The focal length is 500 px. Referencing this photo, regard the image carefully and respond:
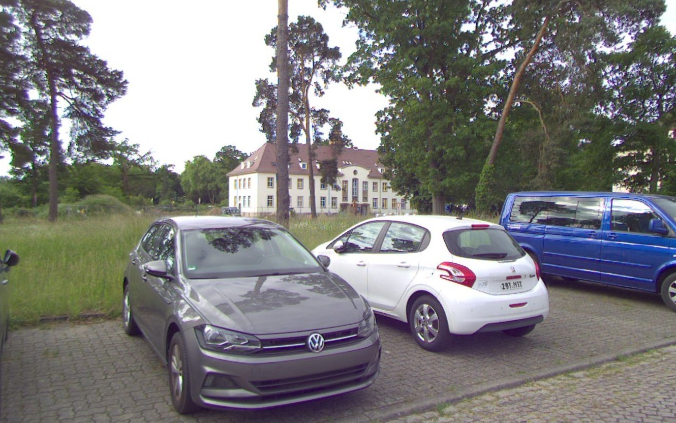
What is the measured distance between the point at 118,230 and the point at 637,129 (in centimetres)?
4109

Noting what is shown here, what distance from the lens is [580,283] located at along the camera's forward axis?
1083 cm

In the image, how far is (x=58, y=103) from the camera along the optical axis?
40.9 meters

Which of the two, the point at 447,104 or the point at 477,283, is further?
the point at 447,104

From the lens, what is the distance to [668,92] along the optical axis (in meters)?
44.5

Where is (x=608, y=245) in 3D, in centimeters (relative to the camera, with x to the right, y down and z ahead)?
(493, 60, 931)

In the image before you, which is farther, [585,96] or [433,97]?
[433,97]

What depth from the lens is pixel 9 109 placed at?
140ft

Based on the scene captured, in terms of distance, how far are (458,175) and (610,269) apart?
104 ft

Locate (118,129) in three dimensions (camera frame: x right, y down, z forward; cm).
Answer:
(-2002, -713, 4482)

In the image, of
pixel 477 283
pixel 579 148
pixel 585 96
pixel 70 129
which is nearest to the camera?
pixel 477 283

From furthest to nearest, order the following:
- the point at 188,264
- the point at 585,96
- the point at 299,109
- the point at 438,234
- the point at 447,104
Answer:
the point at 299,109 > the point at 447,104 > the point at 585,96 > the point at 438,234 > the point at 188,264

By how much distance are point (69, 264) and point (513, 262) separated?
24.5 ft

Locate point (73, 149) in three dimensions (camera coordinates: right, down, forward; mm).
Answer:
(-23403, -5263, 43406)

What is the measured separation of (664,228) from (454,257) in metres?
5.14

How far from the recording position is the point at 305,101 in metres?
53.1

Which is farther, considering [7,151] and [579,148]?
[579,148]

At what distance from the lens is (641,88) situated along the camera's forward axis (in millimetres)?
43977

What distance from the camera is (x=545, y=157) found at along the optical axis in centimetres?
3568

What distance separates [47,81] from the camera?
3863 cm

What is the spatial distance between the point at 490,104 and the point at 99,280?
41.5m

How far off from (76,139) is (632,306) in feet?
144

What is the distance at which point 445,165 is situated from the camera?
46612mm
